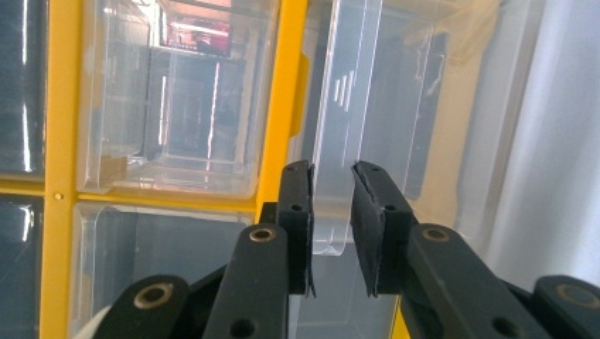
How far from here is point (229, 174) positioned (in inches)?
6.29

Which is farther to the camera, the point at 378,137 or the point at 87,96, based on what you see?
the point at 378,137

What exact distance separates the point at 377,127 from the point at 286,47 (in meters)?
0.067

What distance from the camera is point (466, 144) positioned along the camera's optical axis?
17.8 cm

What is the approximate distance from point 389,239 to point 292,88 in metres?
0.102

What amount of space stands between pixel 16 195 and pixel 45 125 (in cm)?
3.6

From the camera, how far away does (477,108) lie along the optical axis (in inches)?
6.86

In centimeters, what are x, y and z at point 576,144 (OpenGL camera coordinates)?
(11.3, 1.0, -12.4)

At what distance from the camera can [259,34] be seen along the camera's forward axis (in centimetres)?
15.2

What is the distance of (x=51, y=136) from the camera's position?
0.441ft

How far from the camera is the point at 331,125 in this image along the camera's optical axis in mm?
89

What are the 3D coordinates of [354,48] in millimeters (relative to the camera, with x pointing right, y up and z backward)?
(15, 34, -87)

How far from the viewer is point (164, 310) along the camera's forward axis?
5.4 cm

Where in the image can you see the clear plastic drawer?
(340,141)

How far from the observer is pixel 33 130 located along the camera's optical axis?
5.60 inches

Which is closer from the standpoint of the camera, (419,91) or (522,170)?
(522,170)

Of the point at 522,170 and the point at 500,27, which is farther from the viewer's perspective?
the point at 500,27

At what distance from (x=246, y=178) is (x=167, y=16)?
8.7cm
